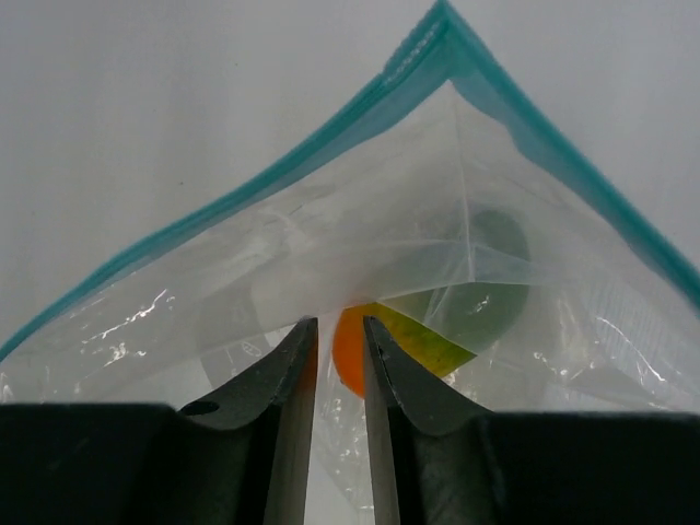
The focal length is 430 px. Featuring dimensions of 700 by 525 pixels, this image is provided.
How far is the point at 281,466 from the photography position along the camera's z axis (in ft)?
0.201

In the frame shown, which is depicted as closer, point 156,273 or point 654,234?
point 654,234

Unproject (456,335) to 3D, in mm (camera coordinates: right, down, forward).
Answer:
(61, 39, 243)

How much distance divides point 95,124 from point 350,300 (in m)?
0.231

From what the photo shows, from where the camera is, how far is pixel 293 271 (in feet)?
0.911

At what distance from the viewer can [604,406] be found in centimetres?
23.3

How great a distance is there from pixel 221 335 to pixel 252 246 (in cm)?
6.3

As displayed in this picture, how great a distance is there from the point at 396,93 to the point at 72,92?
0.245m

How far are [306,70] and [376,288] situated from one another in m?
0.144

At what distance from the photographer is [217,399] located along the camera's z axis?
7.8 cm

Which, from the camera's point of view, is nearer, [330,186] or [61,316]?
[330,186]

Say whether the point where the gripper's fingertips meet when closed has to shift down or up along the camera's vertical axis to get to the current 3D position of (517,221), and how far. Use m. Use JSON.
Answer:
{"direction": "up", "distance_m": 0.046}

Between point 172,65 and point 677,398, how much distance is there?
36.9 cm

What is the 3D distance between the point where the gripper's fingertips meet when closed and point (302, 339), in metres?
0.034

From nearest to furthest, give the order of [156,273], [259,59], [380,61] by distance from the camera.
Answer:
[380,61], [259,59], [156,273]

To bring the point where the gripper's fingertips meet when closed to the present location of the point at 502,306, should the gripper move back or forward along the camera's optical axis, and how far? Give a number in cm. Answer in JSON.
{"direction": "forward", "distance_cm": 9.2}

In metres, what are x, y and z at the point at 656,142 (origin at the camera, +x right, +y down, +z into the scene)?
(0.160, -0.064, 0.220)

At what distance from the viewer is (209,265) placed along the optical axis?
0.292 meters

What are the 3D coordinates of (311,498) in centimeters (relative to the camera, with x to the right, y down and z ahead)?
(-2.6, 15.5, 28.3)

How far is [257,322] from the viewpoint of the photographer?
28.1 cm

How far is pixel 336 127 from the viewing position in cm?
26.6

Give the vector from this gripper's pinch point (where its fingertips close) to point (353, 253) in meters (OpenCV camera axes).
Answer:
(0.006, -0.028, 0.117)

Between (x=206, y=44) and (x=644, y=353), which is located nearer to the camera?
(x=644, y=353)

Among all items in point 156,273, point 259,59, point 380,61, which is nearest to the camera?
point 380,61

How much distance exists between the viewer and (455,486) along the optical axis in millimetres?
38

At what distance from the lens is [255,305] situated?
28.3 cm

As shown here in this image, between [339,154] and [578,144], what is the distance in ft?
0.444
